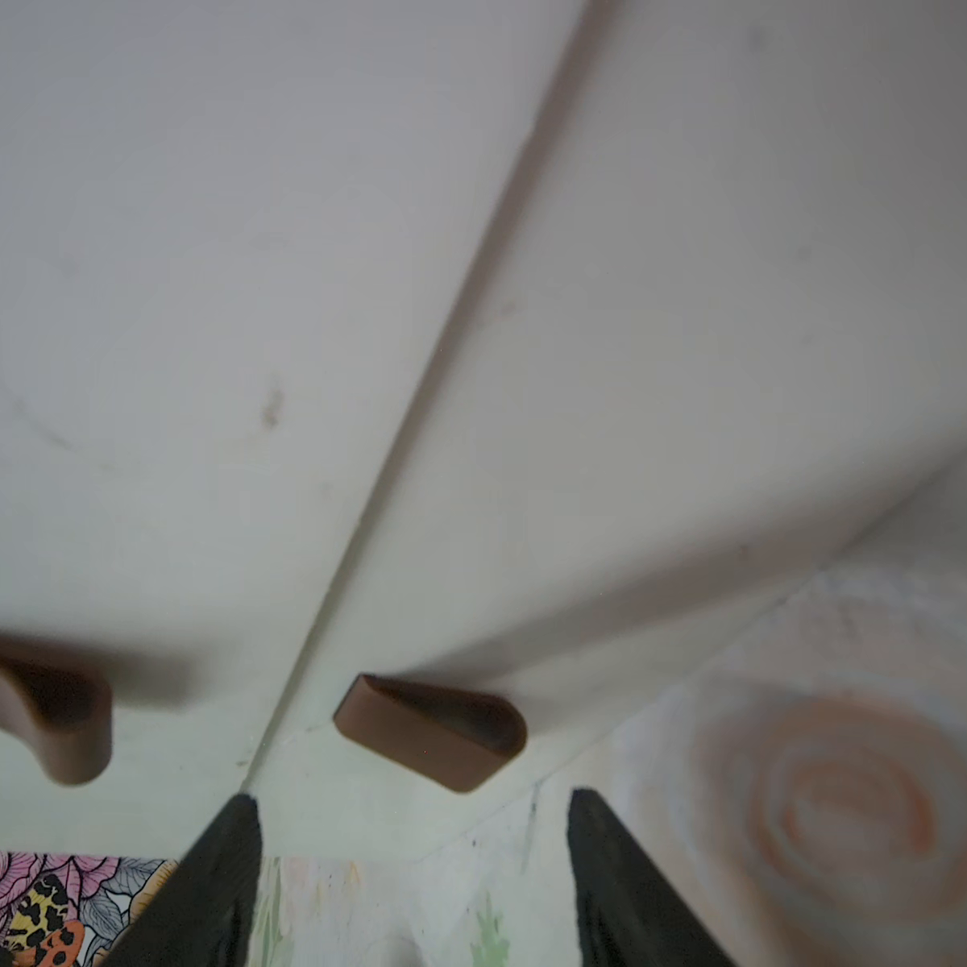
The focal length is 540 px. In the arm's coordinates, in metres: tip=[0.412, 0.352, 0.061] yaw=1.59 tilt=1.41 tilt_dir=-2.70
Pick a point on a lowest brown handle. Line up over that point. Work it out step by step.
Lowest brown handle: at (430, 740)
Going straight down, the gripper lands at: (414, 813)
Gap right in the image ≈ -0.004 m
Gap up in the image ≈ 0.013 m
Image right, in the arm's axes = (cos(yaw), sin(yaw)) = (cos(1.59), sin(1.59)) = (-0.019, 1.000)
Image up, in the arm's axes = (-sin(yaw), cos(yaw)) = (-1.000, -0.019)
Move = gap right × image right + gap up × image up = -0.004 × (-0.019, 1.000) + 0.013 × (-1.000, -0.019) = (-0.013, -0.004) m
Target = tip + move = (0.412, 0.352) + (-0.013, -0.004) = (0.399, 0.348) m
Distance to move = √((-0.013)² + (-0.004)²) = 0.014 m
Lined up before the move (within 0.02 m)? 0.014 < 0.02, so yes
